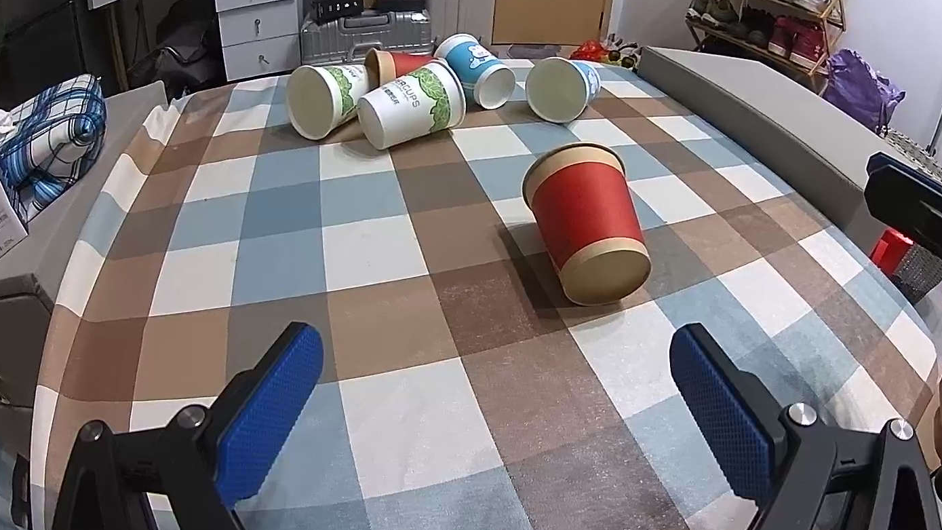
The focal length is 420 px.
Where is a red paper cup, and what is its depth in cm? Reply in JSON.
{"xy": [586, 223], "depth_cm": 22.2}
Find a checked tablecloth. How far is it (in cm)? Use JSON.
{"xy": [374, 264], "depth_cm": 25.1}
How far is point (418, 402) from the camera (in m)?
0.181
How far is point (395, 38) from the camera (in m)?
1.335
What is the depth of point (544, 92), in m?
0.436
